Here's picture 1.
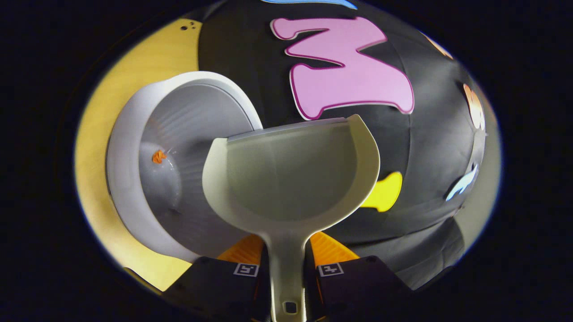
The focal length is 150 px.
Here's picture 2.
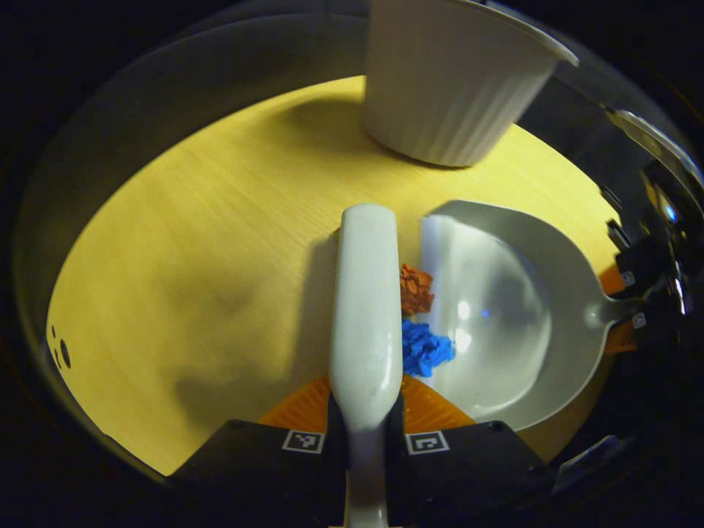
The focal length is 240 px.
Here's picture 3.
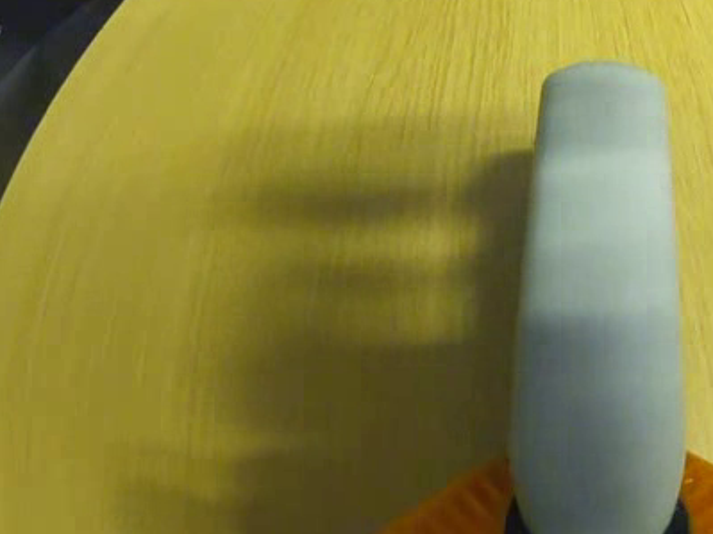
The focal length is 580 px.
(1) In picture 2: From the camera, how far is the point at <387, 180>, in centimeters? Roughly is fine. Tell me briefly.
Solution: The depth is 21 cm.
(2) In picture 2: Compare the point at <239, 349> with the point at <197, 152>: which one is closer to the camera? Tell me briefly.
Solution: The nearer one is the point at <239, 349>.
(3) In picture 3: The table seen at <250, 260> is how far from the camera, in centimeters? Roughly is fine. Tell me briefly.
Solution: It's 23 cm away.
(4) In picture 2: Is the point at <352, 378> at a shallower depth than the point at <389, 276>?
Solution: Yes
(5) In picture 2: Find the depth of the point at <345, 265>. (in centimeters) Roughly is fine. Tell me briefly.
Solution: The point at <345, 265> sits about 13 cm away.
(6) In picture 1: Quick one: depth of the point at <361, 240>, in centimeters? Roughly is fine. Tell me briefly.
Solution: Somewhere near 44 cm.
